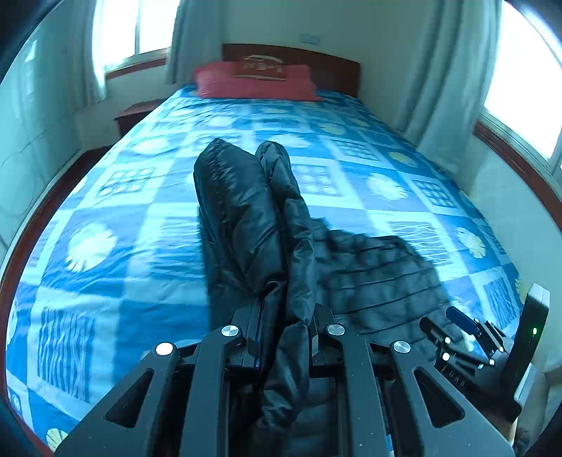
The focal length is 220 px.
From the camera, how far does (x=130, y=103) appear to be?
1.305m

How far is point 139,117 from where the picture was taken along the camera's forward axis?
119.8 centimetres

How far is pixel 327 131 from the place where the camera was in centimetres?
83.7

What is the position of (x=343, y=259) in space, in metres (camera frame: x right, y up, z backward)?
(0.097, -0.038, -0.340)

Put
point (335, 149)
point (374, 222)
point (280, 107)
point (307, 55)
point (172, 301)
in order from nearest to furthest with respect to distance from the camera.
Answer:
point (172, 301)
point (374, 222)
point (335, 149)
point (280, 107)
point (307, 55)

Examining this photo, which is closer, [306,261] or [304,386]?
[304,386]

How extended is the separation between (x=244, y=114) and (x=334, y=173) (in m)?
0.577

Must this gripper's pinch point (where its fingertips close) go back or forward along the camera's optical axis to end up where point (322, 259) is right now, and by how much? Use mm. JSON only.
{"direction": "forward", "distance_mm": 203}

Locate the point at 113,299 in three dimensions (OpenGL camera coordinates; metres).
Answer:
(-0.272, -0.102, -0.256)

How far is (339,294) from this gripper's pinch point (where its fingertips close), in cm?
19.1

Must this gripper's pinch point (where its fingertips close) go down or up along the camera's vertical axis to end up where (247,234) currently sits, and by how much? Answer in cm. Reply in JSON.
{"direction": "up", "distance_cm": 3.6}

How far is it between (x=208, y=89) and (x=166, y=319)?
1379mm

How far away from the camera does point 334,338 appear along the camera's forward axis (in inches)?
2.92

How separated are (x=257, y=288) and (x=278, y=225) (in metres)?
0.039

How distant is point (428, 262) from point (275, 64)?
4.871ft

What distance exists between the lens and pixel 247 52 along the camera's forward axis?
3.978ft

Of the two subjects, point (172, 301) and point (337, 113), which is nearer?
point (172, 301)

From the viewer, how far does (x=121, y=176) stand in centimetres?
46.9

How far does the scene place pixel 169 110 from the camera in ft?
2.930

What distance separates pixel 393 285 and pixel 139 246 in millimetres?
448

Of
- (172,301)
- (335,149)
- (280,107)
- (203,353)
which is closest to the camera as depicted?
(203,353)

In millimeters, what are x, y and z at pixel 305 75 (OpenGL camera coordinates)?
(163, 1177, -1254)

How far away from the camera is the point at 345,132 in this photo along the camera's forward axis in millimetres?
876

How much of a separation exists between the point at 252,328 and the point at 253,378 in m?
0.022

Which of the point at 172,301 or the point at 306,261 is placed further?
the point at 172,301

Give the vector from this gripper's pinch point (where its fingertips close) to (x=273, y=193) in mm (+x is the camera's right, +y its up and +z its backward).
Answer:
(-6, 63, -11)

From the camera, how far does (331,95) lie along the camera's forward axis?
4.617ft
